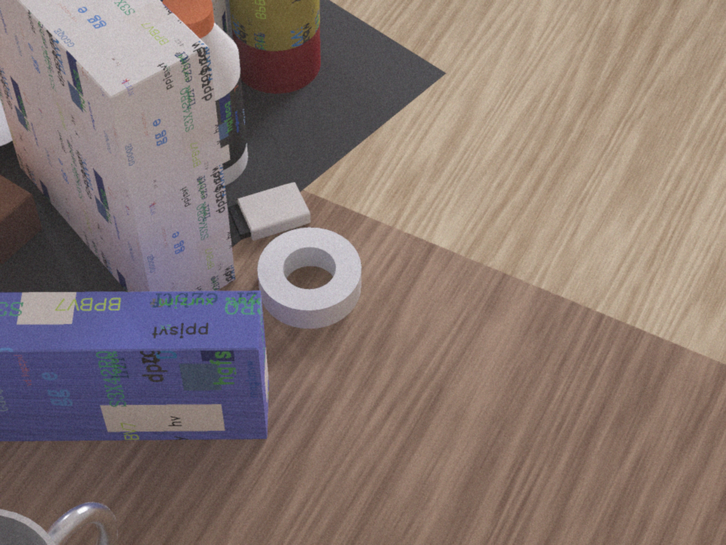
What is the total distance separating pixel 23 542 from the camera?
0.616 metres

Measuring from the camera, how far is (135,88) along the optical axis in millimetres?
636

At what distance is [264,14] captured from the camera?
846 millimetres

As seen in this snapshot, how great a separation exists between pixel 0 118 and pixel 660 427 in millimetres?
474

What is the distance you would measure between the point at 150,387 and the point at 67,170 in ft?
0.500

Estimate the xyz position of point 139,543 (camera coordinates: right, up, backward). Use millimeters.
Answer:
(-120, -145, -701)

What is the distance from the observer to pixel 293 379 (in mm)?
764

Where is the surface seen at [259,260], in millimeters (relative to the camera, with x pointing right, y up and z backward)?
(-62, 7, -792)

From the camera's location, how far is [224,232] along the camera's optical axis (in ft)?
2.511

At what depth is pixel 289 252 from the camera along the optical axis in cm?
79.6

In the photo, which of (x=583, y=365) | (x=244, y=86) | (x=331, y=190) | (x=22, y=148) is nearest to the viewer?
(x=583, y=365)

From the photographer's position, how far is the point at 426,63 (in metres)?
0.922

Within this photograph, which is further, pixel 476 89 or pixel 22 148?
pixel 476 89

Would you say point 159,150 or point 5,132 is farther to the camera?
point 5,132

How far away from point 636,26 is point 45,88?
142.2cm

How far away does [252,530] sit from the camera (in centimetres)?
70.6

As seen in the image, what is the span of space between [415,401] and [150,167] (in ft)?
0.670
